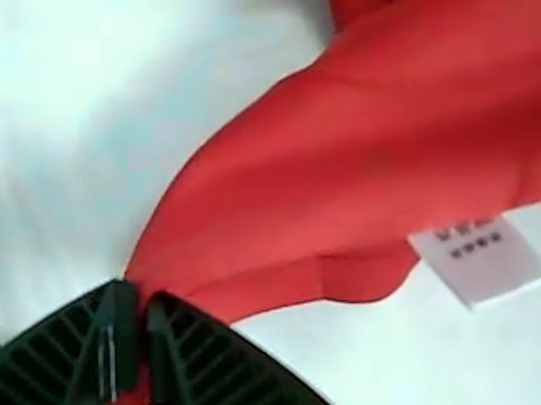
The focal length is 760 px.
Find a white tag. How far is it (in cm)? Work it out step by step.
Location: (483, 257)
Edge pixels: (469, 221), (494, 297)
Span in pixels = √((494 - 469)² + (297 - 221)²) = 80 px
Real span ≈ 1.5 cm
Distance = focal length × real span / span in pixels = 760 × 1.5 / 80 = 14.2 cm
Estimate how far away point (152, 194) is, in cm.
17.0
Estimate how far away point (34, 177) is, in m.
0.172
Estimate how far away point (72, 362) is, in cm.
10.8
